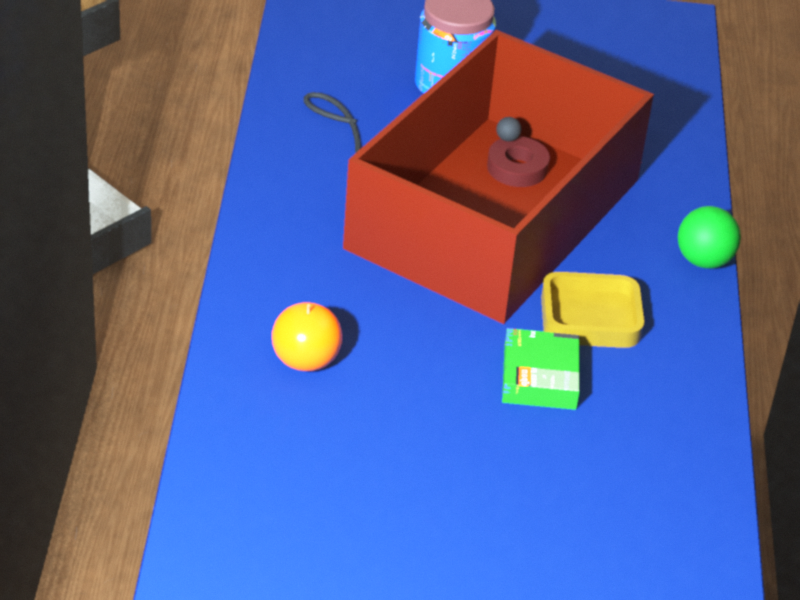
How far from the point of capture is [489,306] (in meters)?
2.076

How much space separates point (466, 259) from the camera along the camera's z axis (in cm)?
205.7

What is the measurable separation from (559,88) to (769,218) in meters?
1.298

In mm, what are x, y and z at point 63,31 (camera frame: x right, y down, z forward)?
(-423, -338, 2538)

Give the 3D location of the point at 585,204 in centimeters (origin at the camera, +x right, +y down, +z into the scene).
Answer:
(19.7, -10.2, 214.8)

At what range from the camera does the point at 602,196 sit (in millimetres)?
2187

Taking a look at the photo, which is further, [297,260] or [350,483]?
[297,260]

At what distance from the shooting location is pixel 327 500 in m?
1.879

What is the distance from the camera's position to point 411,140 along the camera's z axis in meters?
2.173

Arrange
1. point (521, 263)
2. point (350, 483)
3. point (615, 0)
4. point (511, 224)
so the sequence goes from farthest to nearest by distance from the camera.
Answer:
point (615, 0)
point (511, 224)
point (521, 263)
point (350, 483)

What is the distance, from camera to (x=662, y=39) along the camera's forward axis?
8.178 feet

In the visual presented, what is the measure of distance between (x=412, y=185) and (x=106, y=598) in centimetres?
96.4

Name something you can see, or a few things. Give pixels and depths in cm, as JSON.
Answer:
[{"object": "ball", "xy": [709, 237], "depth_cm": 212.3}]

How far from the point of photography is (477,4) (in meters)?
2.319

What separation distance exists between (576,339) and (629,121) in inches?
10.82

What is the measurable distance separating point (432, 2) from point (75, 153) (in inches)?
24.89

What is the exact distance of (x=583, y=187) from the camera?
2.119 m

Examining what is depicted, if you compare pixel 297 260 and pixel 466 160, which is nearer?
pixel 297 260
